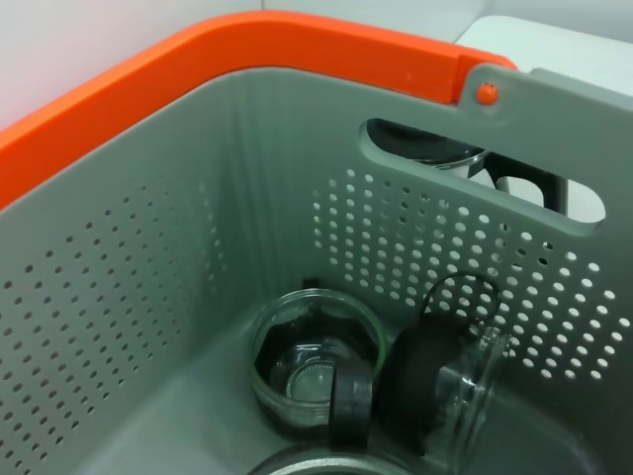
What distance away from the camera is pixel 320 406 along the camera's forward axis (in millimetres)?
296

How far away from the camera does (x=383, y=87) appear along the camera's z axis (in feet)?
0.870

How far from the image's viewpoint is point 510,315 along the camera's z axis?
0.305 meters

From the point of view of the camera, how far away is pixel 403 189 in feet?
0.969

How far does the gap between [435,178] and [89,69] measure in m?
0.160

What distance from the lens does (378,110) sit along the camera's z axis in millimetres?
273

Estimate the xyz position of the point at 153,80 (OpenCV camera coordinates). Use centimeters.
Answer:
(-6.5, -6.8, 25.5)

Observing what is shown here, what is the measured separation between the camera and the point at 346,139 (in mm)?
293

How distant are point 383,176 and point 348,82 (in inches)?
1.97

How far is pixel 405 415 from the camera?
0.288 m

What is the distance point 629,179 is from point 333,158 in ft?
0.439

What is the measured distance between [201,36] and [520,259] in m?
0.176

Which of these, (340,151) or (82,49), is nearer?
(82,49)

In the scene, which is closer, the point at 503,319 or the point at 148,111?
the point at 148,111

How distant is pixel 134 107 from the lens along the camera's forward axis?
0.830 feet

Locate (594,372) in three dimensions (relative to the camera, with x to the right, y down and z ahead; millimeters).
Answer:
(135, 62, 289)

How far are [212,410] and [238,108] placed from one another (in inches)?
6.68

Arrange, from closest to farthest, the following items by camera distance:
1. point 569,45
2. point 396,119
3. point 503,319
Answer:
point 396,119 → point 503,319 → point 569,45

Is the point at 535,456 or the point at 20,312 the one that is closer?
the point at 20,312

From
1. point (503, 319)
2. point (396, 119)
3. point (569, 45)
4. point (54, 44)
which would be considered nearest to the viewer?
point (54, 44)

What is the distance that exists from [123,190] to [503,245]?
17.6 centimetres

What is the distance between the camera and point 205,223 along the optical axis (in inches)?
12.58

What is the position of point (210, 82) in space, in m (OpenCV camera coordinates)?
(-0.045, -0.073, 0.278)
